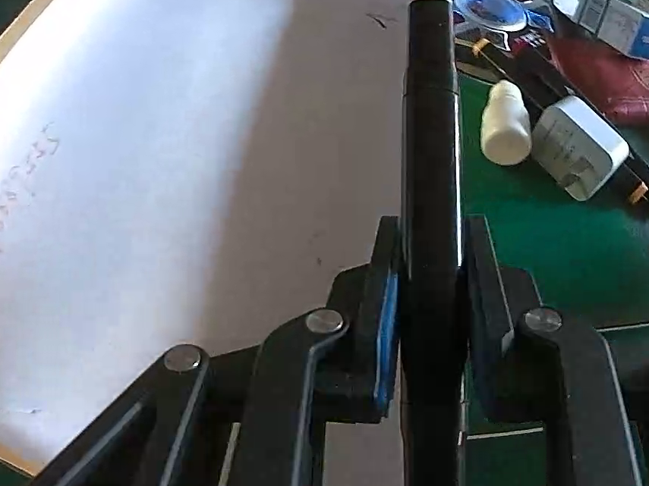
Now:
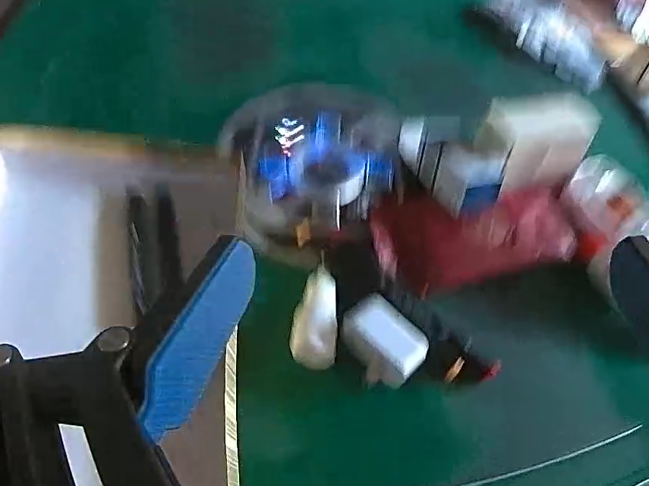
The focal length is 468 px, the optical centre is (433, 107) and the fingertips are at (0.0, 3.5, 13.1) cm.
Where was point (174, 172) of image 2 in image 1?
out of view
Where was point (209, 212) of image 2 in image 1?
[373, 14]
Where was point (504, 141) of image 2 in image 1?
out of view
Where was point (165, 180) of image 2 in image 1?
out of view
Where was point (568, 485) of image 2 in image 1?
out of view
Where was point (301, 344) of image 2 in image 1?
[496, 133]
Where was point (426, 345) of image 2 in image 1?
[624, 146]
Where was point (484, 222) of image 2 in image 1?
[646, 70]
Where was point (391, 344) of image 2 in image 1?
[598, 134]
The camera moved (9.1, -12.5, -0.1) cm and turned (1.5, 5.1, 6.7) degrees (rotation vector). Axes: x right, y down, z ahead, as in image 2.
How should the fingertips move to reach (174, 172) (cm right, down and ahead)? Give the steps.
Same point in image 1: out of view, so can't triangulate
Depth by eye ≈ 30.3 cm
Right of the camera ≈ -18.9 cm
Down from the camera ≈ 4.8 cm
Offset = (right, down, depth) - fingertips = (-18.9, 4.8, 30.3) - (0.0, 3.5, 13.1) = (-18.9, 1.3, 17.2) cm
Would closing now pinch that exact spot? no
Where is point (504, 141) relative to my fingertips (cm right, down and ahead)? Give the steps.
Same point in image 1: out of view, so can't triangulate
Depth by eye ≈ 36.2 cm
Right of the camera = (x - centre x) * depth / focal length = (504 - 433) * 36.2 / 468 = 5.5 cm
Down from the camera = (y - centre y) * depth / focal length = (141 - 107) * 36.2 / 468 = 2.6 cm
Offset = (right, down, depth) - fingertips = (5.5, 2.6, 36.2) - (0.0, 3.5, 13.1) = (5.5, -0.9, 23.1) cm
Would closing now pinch that exact spot? no
